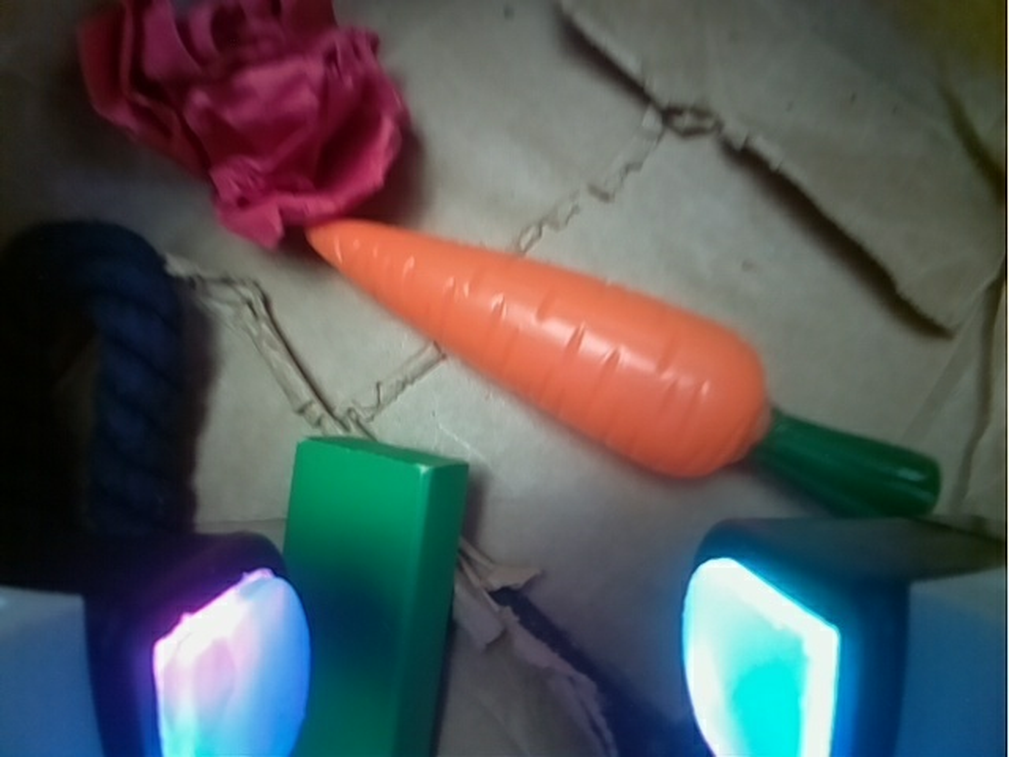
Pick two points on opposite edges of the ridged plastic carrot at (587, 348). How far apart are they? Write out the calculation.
True span ≈ 12.1 cm
Edges: (336, 222), (915, 512)
Span in pixels = sqrt((915 - 336)^2 + (512 - 222)^2) = 648 px
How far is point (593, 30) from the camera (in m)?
0.118
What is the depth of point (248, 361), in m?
0.118
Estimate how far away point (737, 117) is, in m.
0.120
